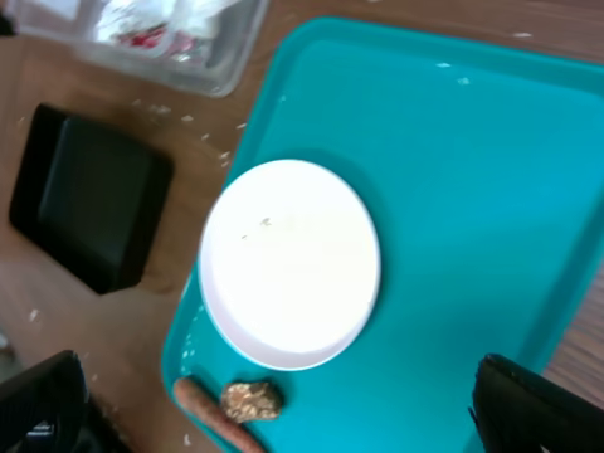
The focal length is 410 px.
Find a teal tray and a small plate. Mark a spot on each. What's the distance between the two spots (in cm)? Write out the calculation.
Teal tray: pixel (490, 142), depth ≈ 30.2 cm
Small plate: pixel (288, 243), depth ≈ 37.9 cm
Gap in the image plane ≈ 16.7 cm
Depth gap = 37.9 - 30.2 = 7.7 cm
Straight-line distance = √(gap in the image plane² + depth gap²) = √(16.7² + 7.7²) = 18.4 cm
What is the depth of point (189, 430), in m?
0.44
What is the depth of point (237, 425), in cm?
39.0
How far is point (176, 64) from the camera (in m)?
0.46
